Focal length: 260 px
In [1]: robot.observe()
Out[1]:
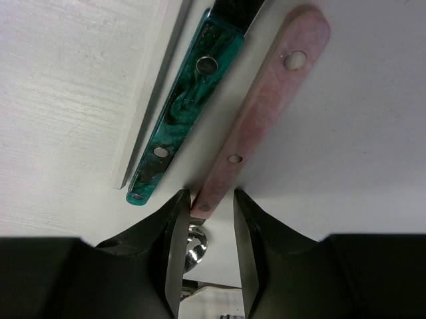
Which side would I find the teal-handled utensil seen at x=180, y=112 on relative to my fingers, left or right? left
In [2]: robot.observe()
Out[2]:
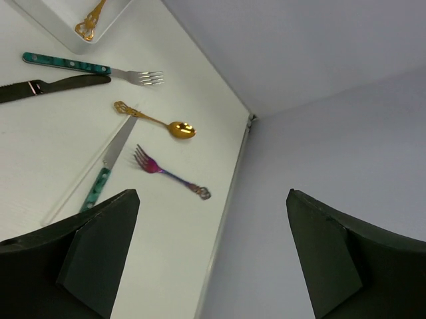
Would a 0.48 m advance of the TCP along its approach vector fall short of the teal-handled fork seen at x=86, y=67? No.
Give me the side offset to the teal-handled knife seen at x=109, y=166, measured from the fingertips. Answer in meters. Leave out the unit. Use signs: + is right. -0.149
